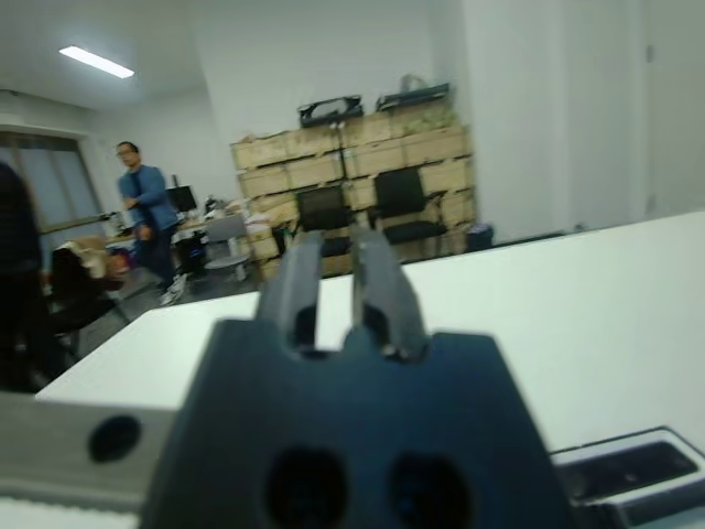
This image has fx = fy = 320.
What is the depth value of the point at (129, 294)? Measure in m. 3.464 meters.
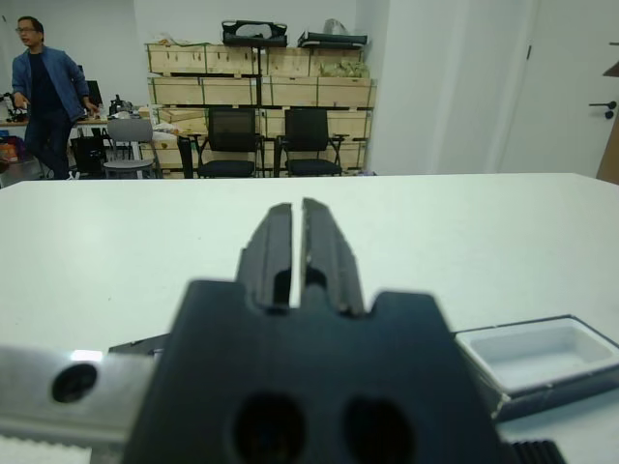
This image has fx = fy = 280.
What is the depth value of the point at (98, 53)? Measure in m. 3.032 meters.
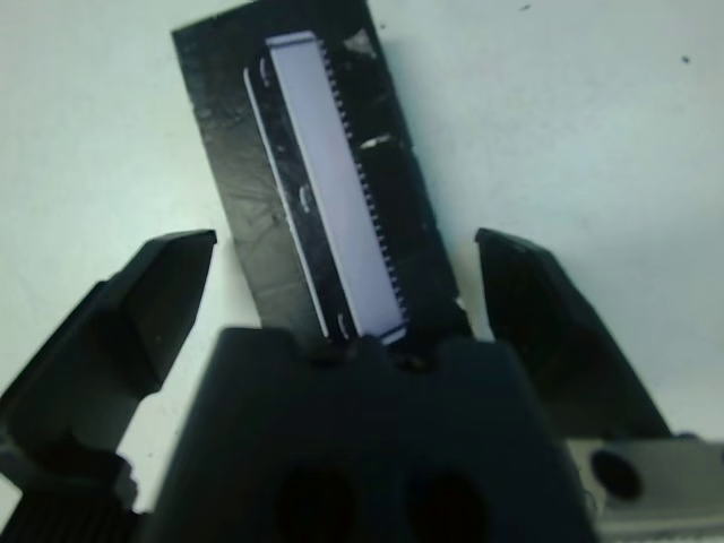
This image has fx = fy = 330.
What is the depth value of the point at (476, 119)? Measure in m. 0.115 meters.
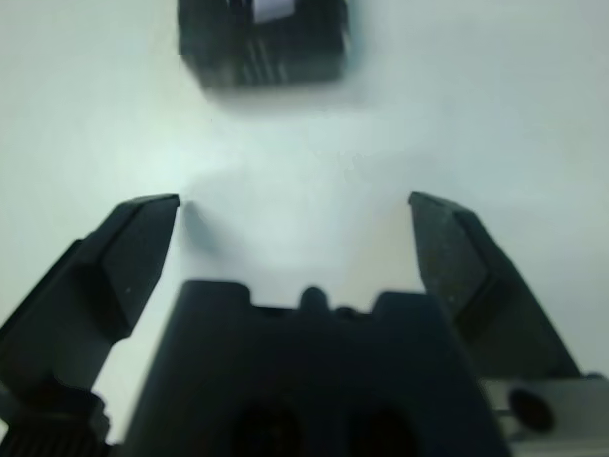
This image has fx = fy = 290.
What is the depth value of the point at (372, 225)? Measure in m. 0.126 meters.
